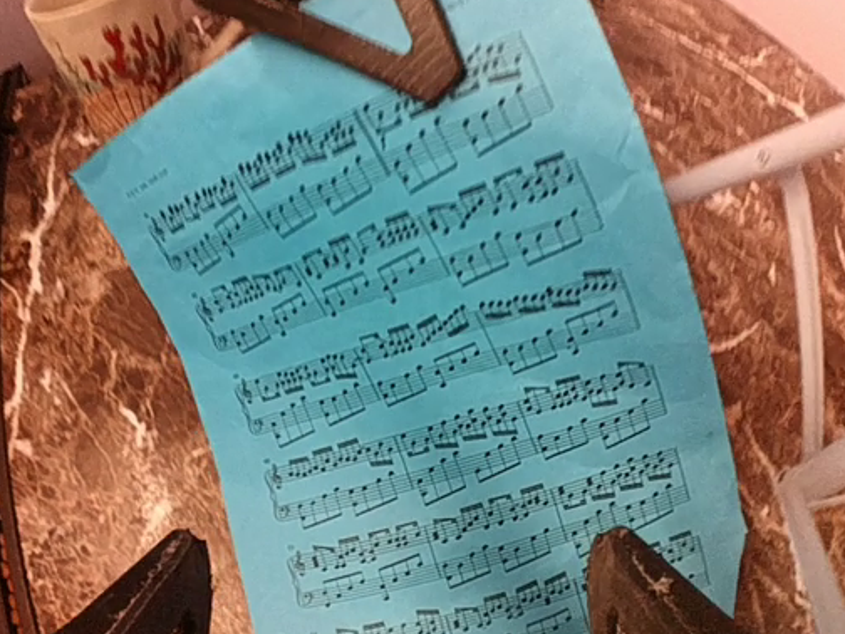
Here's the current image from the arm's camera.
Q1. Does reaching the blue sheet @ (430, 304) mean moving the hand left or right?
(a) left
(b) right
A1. b

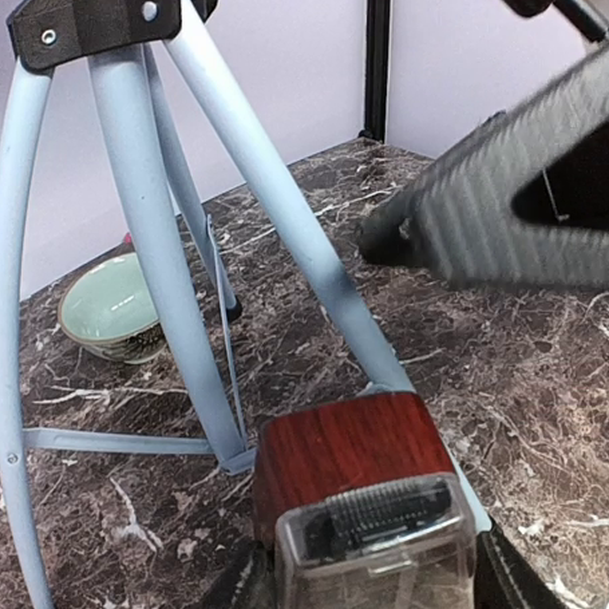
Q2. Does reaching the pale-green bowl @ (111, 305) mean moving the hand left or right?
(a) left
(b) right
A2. a

